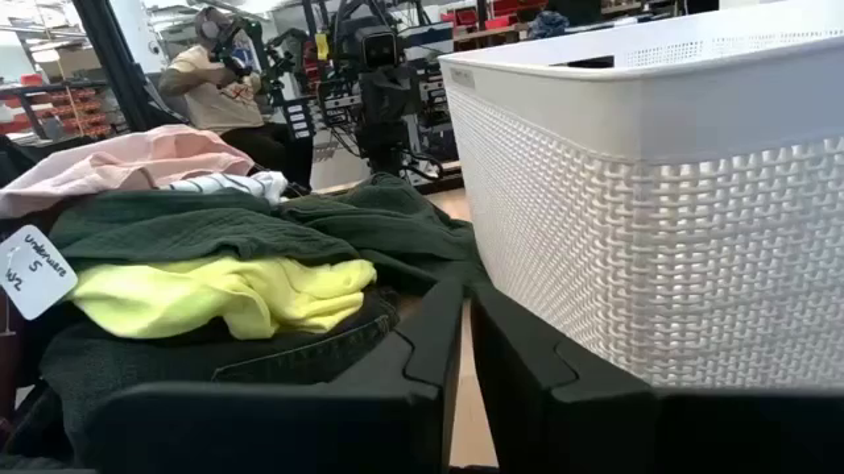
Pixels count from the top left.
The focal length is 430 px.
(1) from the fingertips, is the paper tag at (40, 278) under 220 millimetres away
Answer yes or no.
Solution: no
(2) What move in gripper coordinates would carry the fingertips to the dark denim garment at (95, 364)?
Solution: 198 millimetres to the left; 98 millimetres down; 106 millimetres forward
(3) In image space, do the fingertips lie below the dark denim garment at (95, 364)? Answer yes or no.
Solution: no
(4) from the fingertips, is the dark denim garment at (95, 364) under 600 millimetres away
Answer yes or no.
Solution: yes
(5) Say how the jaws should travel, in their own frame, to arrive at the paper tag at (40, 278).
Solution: 234 millimetres to the left; 54 millimetres down; 128 millimetres forward
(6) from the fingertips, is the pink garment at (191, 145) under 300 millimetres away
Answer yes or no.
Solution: no
